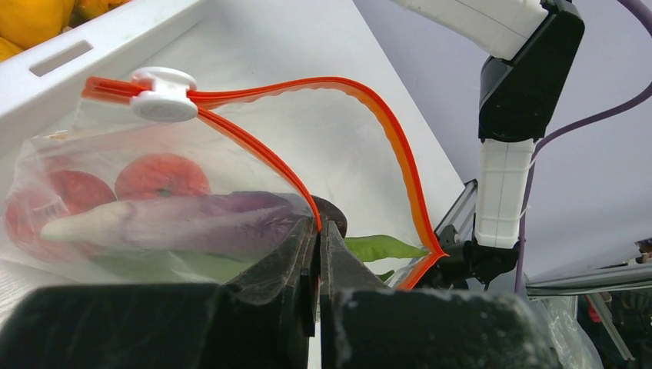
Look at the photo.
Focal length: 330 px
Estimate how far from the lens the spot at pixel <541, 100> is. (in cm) 32.9 centimetres
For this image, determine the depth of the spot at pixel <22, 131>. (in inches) 10.1 inches
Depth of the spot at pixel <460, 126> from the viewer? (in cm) 78.2 centimetres
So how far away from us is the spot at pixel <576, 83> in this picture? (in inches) 25.1 inches
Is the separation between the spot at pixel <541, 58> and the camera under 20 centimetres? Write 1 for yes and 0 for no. 0
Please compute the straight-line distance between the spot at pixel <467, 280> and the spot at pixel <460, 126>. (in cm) 35.7 centimetres
